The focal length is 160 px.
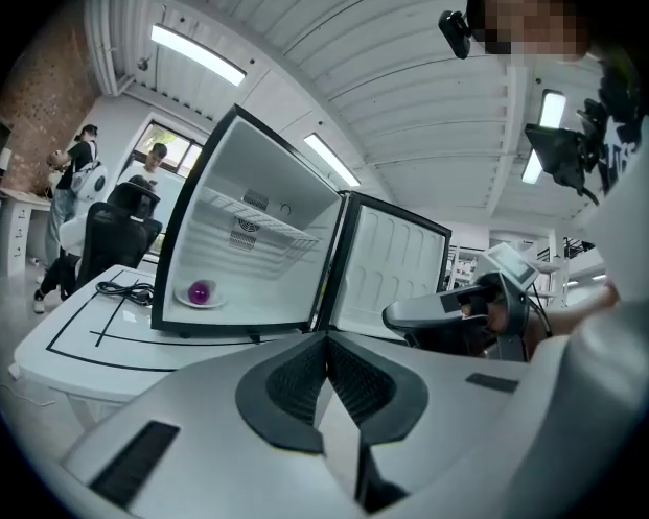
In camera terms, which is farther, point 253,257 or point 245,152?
point 253,257

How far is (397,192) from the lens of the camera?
9.731 ft

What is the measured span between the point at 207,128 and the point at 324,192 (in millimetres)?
3249

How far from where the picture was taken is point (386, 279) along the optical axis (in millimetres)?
480

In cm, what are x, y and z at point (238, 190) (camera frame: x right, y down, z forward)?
(-27.5, -22.1, 44.4)

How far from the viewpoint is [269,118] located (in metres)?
1.80

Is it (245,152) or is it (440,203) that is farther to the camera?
(440,203)

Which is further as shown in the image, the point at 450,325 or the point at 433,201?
the point at 433,201

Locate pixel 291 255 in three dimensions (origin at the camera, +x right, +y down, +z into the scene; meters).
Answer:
(-0.127, -0.016, 0.588)

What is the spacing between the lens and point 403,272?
48.6 cm

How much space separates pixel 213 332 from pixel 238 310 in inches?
3.69

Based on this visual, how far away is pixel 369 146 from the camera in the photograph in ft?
6.59

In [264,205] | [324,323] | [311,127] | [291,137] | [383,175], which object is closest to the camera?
[324,323]

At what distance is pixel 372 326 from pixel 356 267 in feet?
0.62

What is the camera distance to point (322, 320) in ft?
1.47

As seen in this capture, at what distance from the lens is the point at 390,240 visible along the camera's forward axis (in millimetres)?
489

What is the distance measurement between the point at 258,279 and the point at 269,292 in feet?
0.22

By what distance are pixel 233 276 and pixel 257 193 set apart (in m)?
0.29

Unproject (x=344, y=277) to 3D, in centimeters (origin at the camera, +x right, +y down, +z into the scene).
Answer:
(5.8, 5.2, 45.5)

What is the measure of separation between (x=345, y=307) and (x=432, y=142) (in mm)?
2384

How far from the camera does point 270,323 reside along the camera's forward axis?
1.228 feet

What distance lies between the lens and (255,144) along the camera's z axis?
29.9cm

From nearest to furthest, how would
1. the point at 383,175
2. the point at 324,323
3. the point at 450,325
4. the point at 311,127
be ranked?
the point at 450,325 → the point at 324,323 → the point at 311,127 → the point at 383,175
